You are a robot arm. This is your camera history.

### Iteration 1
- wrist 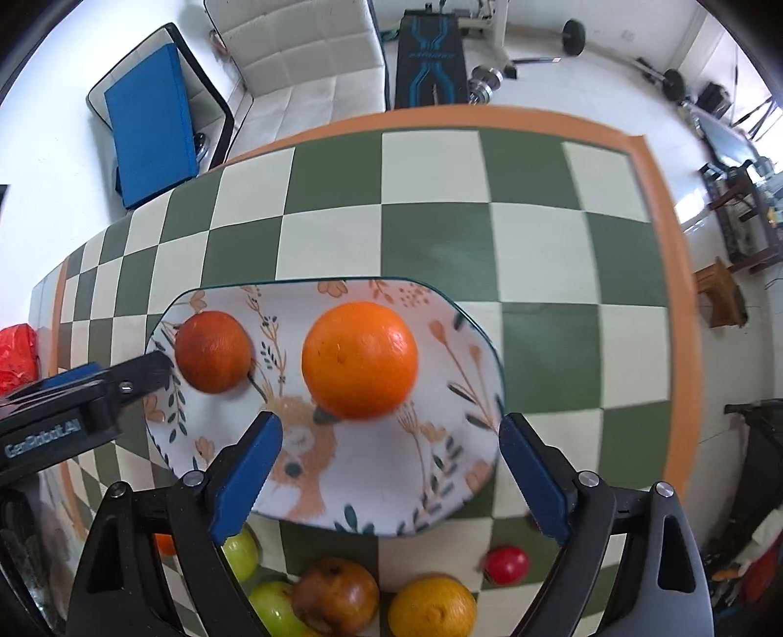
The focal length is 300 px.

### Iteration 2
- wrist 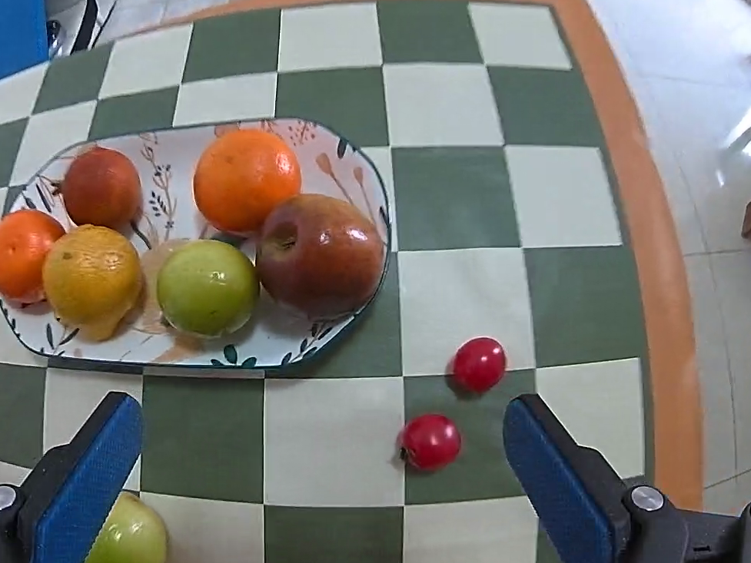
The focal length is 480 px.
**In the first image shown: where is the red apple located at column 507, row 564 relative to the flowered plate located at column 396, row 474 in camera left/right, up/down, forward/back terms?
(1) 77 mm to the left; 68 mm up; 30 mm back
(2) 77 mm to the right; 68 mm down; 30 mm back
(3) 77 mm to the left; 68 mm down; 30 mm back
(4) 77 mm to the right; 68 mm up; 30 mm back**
2

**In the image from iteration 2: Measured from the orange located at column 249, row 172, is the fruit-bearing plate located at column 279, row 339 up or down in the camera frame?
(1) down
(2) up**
1

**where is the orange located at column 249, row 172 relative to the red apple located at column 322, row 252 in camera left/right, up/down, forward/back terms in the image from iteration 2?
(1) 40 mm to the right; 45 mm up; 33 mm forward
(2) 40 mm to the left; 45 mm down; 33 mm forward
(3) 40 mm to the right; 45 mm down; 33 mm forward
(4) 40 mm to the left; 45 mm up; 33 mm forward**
4

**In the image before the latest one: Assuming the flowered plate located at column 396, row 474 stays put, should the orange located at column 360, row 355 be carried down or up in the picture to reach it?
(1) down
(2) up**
1

